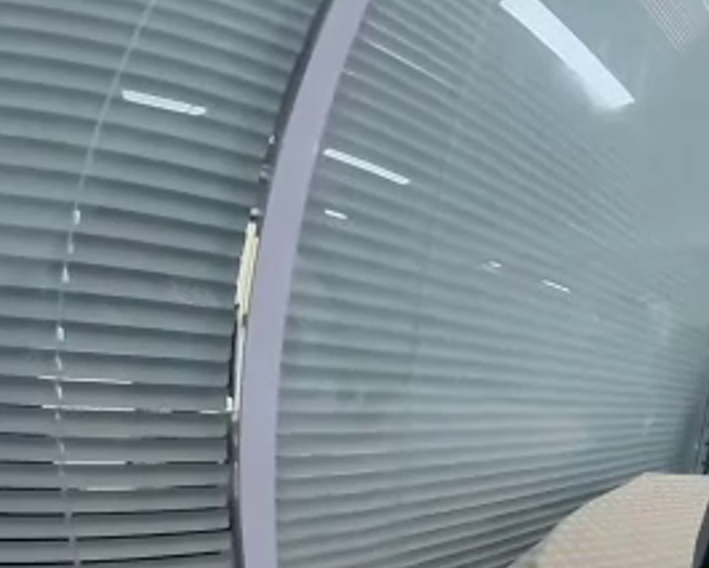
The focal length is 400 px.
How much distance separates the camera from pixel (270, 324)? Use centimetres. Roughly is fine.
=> 40 cm or so.
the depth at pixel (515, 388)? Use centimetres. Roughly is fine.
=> It's about 51 cm away.
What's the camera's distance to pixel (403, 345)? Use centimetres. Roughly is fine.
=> Roughly 46 cm from the viewpoint.
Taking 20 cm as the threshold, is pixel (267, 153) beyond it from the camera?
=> yep
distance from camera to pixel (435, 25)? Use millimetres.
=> 480 mm from the camera.
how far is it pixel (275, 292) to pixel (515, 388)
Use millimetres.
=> Around 333 mm, point to point.
